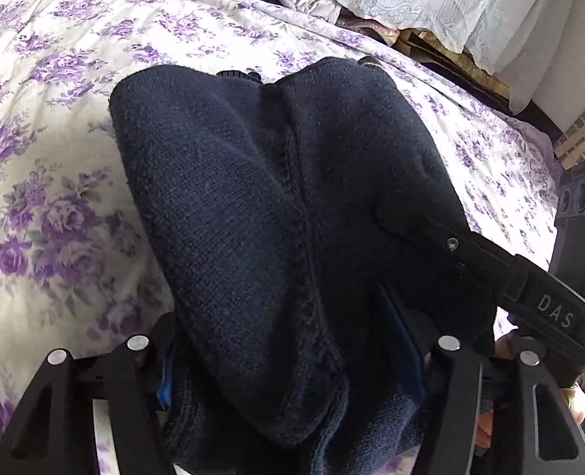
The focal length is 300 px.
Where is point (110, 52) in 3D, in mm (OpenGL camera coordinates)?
(-164, 160, -186)

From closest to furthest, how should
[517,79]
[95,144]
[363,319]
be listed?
[363,319], [95,144], [517,79]

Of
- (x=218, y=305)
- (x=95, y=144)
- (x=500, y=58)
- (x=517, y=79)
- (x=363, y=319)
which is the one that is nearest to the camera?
(x=218, y=305)

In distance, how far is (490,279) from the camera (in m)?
0.091

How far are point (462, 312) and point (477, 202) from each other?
10.77 inches

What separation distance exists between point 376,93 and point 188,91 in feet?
0.304

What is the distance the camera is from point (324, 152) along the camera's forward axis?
128 mm

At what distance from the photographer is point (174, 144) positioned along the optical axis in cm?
8.7

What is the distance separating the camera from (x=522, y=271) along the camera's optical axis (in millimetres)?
77

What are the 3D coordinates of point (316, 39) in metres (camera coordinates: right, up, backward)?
(0.034, 0.279, -0.348)

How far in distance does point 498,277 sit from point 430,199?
0.161 ft

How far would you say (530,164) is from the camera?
1.768ft

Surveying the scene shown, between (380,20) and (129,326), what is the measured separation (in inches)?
24.95

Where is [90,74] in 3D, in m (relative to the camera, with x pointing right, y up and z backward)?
(-0.160, 0.124, -0.165)

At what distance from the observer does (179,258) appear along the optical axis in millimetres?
78

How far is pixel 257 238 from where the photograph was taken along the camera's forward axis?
3.73 inches

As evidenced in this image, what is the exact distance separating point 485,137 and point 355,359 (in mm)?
570

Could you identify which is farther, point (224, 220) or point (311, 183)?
point (311, 183)

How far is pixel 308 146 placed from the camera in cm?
12.7

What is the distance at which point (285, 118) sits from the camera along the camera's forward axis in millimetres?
131

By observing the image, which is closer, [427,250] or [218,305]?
[218,305]

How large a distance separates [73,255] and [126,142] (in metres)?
0.063

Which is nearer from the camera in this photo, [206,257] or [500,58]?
[206,257]
